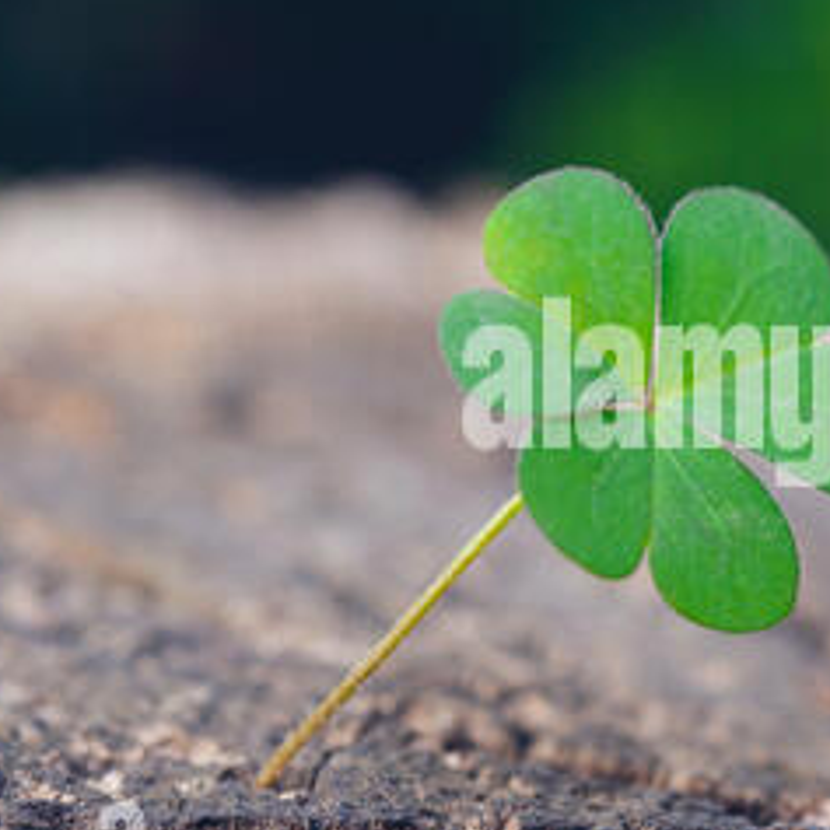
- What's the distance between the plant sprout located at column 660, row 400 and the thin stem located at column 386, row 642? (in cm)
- 1.9 centimetres.
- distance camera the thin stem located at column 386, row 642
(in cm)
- 11.7 centimetres.
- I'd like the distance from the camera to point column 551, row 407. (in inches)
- 4.5 inches.
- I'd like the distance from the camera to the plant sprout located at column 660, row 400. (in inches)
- 4.7 inches.
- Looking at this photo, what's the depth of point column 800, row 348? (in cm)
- 12.0 centimetres.
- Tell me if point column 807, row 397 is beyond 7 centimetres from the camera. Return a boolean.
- True
